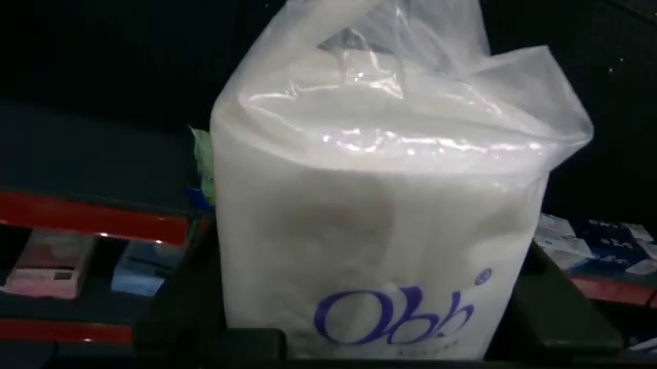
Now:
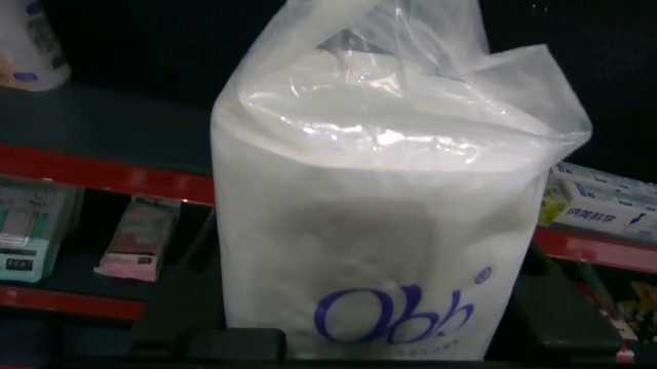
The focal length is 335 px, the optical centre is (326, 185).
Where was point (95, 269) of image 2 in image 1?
[2, 287]
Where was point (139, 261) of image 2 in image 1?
[56, 277]
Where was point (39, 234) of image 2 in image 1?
out of view
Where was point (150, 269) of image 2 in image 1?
[70, 285]
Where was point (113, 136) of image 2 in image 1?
[18, 165]
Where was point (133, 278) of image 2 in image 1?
[49, 296]
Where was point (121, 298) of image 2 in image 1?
[34, 319]
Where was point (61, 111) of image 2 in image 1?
out of view
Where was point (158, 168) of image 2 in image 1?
[75, 205]
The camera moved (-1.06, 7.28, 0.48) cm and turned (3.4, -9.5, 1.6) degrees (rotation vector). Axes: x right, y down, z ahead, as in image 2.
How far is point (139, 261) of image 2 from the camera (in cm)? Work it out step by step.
In image 1: (56, 277)
Lens distortion: small
Corrected for the turn = (56, 277) rotated by (-3.4, 9.5, -1.6) degrees = (136, 294)
Parallax in y = 294 - 261 = 33 px
Pixels from centre = 294 - 185 = 109 px
Depth = (focal length * move down - pixels from centre * move ahead) / parallax = (335 * 7.28 - 109 * 0.48) / 33 = (2438.8 - 52.32) / 33 = 2386.48 / 33 = 72.3 cm
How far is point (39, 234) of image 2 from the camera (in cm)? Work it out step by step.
In image 1: out of view, so can't triangulate
Estimated depth ~ 66.7 cm
